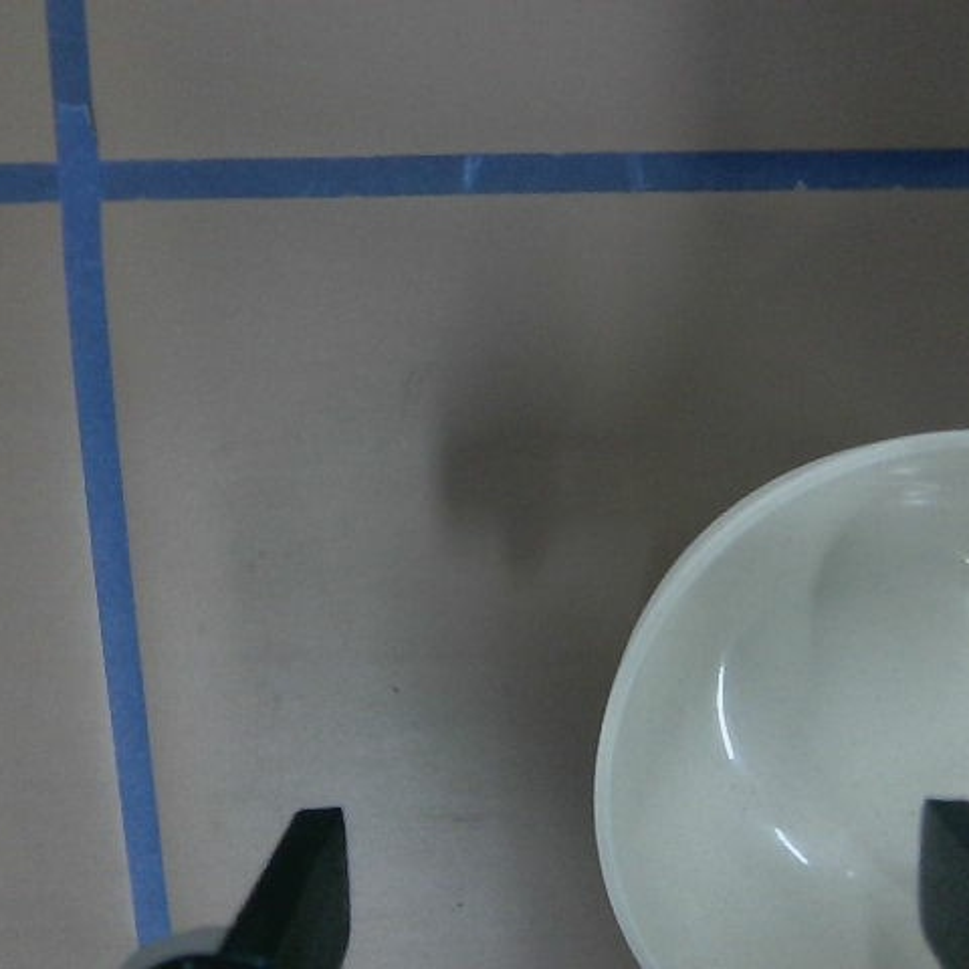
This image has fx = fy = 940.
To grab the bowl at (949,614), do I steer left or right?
I'd say right.
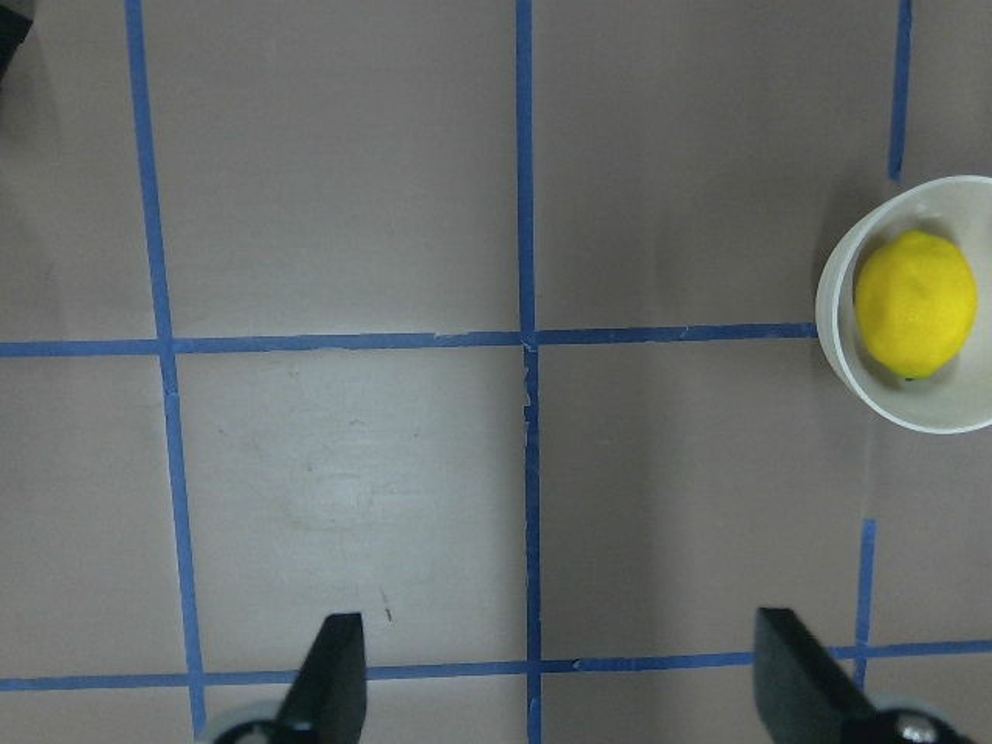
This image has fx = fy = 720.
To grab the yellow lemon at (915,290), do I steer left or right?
I'd say right.
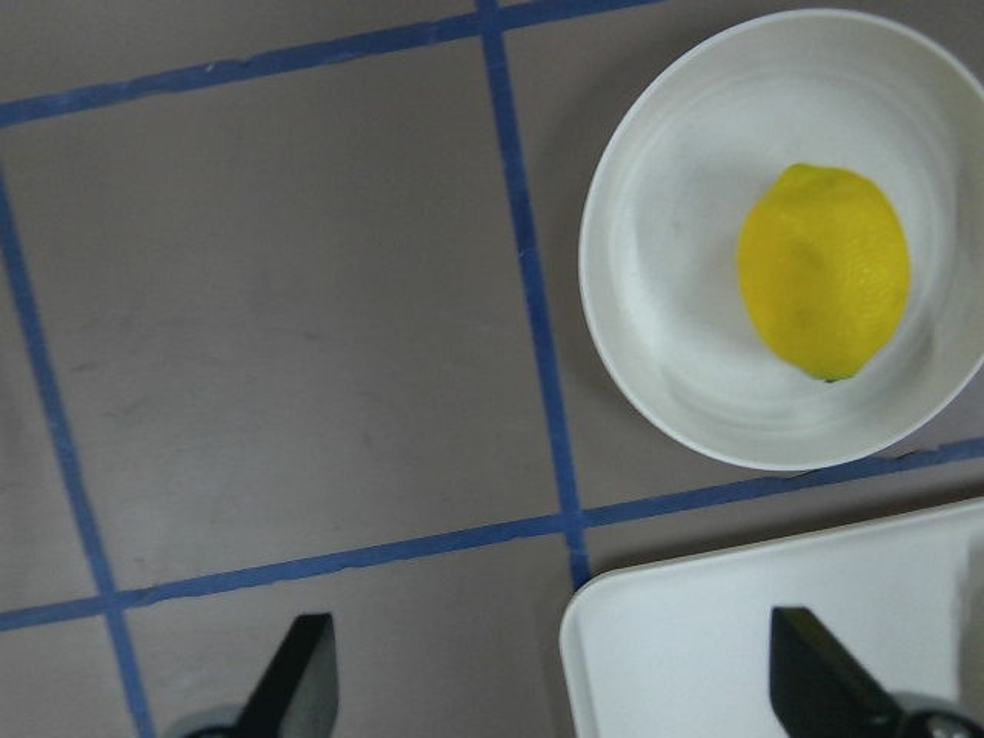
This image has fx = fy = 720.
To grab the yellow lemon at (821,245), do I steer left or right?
I'd say right.
